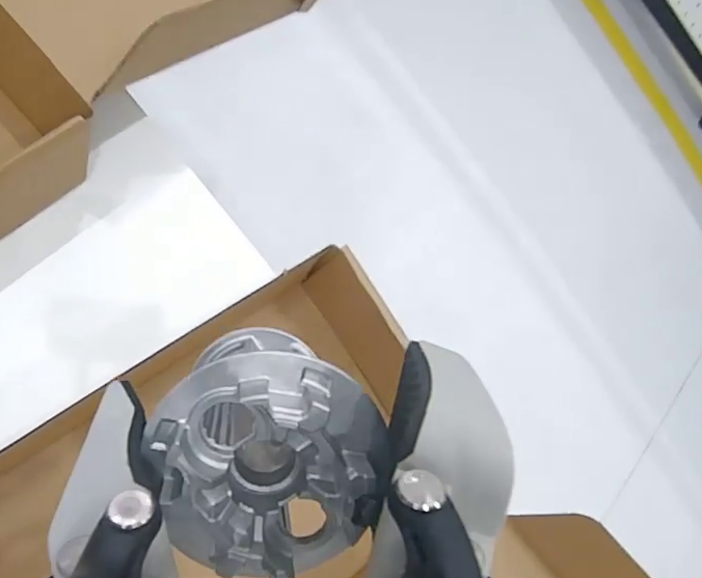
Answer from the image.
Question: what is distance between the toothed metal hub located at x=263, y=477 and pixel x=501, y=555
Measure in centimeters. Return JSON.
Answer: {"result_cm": 26.8}

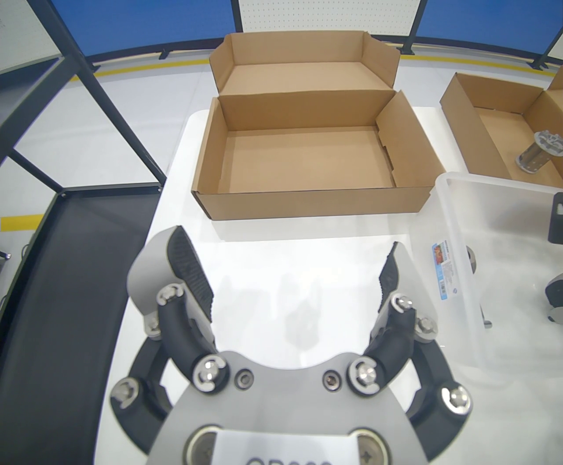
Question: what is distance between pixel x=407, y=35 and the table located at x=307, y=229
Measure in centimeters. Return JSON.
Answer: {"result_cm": 212.4}

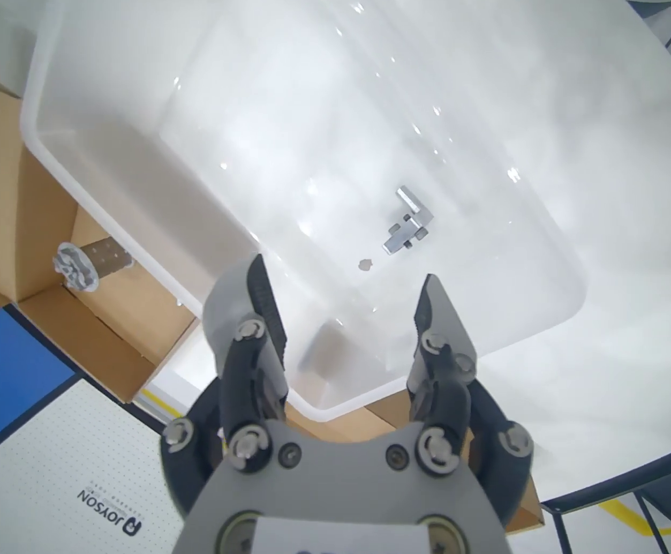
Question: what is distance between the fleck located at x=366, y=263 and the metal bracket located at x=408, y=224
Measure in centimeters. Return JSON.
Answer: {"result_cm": 5.0}

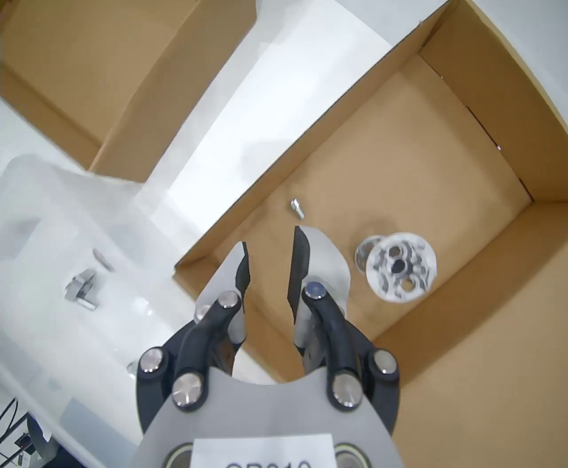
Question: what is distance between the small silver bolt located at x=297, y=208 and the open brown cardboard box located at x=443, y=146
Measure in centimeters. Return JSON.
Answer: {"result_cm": 16.5}

